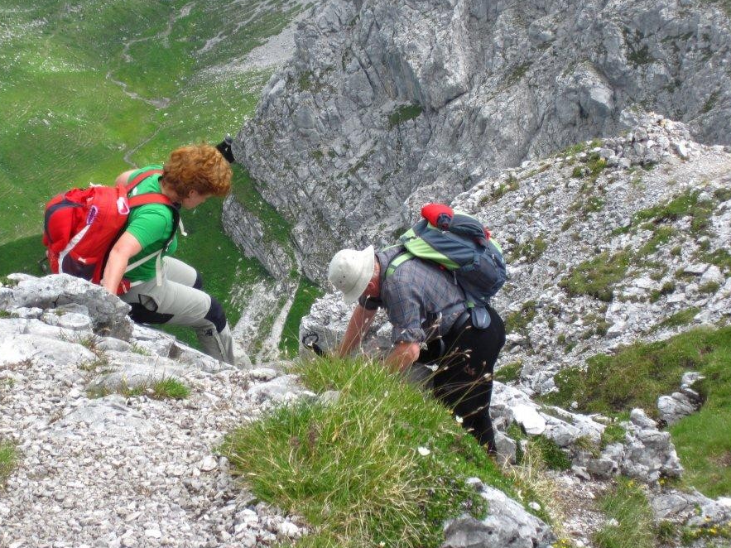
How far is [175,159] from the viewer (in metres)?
8.33

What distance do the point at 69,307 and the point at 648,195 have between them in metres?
22.3

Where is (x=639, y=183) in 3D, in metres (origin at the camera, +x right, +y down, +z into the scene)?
(10.89, -3.61, 25.78)

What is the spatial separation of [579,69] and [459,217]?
68.4 m

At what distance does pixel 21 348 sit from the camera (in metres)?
7.99

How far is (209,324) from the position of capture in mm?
10385

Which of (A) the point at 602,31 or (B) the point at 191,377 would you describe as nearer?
(B) the point at 191,377

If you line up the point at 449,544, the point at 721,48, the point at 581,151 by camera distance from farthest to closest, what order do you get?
the point at 721,48, the point at 581,151, the point at 449,544

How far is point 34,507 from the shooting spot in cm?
535

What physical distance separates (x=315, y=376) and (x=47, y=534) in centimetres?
312

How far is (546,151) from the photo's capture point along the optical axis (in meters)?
71.3

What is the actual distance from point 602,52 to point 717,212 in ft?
168

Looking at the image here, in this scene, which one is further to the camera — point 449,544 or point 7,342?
point 7,342

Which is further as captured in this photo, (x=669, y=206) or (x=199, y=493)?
(x=669, y=206)

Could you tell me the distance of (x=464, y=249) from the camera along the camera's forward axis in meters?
7.55

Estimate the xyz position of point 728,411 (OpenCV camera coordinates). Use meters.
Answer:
(8.17, 3.08, 14.66)

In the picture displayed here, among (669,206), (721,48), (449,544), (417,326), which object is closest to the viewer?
(449,544)

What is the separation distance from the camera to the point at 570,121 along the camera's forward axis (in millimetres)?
70861

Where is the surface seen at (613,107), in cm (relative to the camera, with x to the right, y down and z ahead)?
(2551, -1722, 6677)

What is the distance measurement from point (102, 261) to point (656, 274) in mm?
18471

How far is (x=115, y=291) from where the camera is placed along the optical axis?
8.95 m

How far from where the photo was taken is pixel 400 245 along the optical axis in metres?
7.83

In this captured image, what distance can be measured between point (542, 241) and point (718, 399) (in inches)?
448
